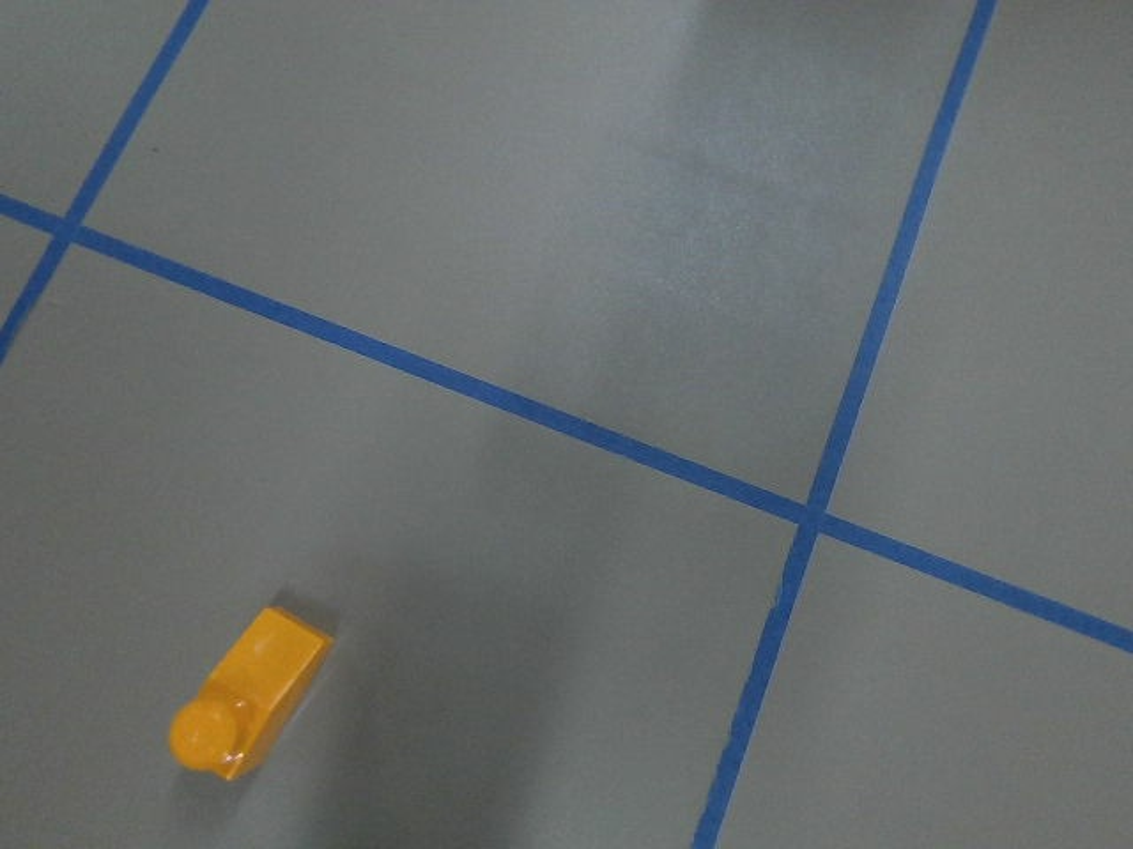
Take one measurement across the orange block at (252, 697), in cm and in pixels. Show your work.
True size ≈ 3.8 cm
Opposite edges: (212, 673), (286, 718)
Size in the image = √((286 - 212)² + (718 - 673)²) = 87 px
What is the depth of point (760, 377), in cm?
40.7
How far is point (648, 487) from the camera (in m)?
0.394
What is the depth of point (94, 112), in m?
0.427
